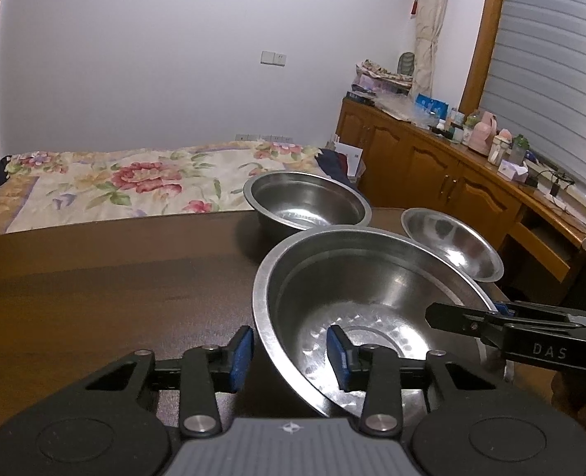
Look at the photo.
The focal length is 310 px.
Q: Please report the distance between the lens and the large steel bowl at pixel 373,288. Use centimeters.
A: Estimated at 23.4 cm.
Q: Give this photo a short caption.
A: Gripper at a large metal bowl
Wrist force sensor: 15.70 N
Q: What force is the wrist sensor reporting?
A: 15.70 N
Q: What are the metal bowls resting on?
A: The metal bowls are on a dark brown wooden table.
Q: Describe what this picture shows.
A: A black robotic gripper is at a large metal bowl on a dark wooden table, with two smaller metal bowls behind it and a bed and wooden cabinet in the background.
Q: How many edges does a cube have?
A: 12 edges
